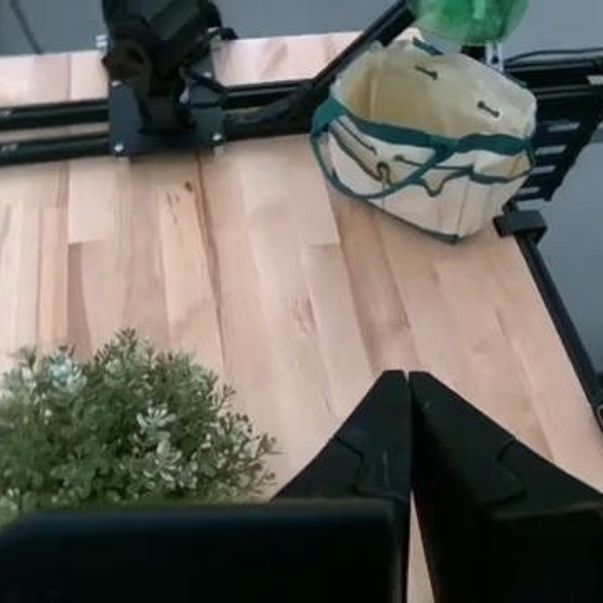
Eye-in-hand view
If this photo were rotated a quarter turn clockwise, which part would the bushy plant end up in, top or bottom?
[A] bottom
[B] top
[B] top
For a narrow frame that holds only half the photo, right or left, which half should go in so the bushy plant is included?
[A] left
[B] right
[A] left
